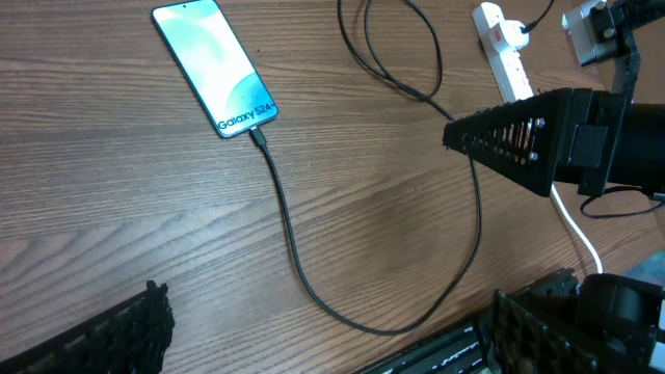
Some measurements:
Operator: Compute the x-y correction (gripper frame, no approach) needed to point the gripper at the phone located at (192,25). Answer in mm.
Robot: 155 mm to the left, 71 mm up
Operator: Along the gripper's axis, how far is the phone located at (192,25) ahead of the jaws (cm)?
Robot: Approximately 34.0 cm
